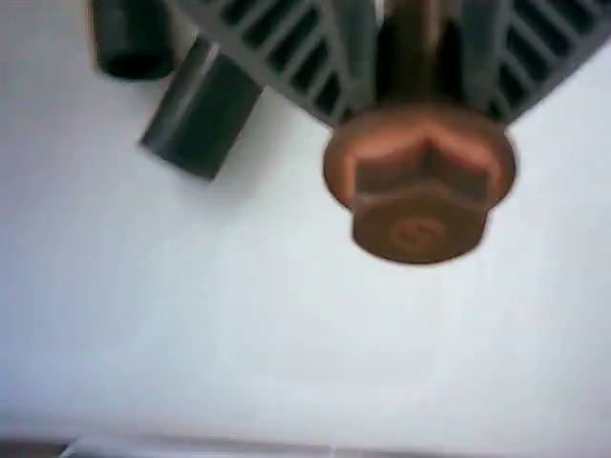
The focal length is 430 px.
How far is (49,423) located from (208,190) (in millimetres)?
145

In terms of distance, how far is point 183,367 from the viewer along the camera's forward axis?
21.8 cm

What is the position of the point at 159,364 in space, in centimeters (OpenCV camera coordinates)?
(-6.7, 7.0, 21.7)

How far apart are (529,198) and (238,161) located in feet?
0.46

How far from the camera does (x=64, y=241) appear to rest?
197 mm

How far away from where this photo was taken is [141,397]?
22.0 centimetres

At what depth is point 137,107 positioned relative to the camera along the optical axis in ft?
0.61

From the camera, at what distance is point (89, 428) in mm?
222

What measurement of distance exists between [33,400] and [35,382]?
1.1 cm

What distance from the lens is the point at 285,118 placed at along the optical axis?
19.1cm

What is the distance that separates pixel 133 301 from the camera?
0.679 feet

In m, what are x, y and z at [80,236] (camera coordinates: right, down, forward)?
(-0.097, 0.006, 0.197)

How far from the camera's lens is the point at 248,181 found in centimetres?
19.7

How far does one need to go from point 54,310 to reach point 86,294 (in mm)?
17

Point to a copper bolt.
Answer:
(420, 186)
